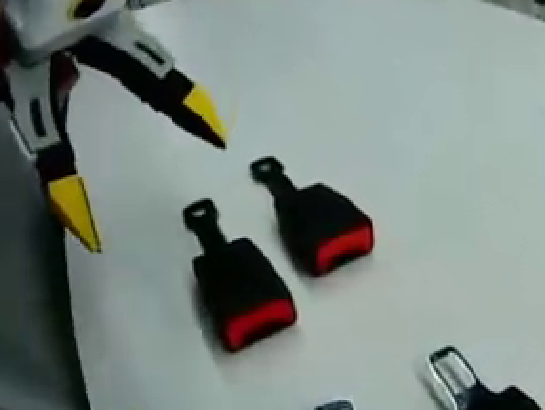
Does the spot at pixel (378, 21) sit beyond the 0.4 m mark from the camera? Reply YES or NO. YES
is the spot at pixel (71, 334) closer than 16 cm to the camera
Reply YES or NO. NO
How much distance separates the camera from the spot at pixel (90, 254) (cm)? Depth: 33.7 cm.
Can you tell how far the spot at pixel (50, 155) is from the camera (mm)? I'd say 225 mm.
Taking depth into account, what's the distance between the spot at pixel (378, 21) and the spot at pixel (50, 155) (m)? They're about 0.806 m apart.
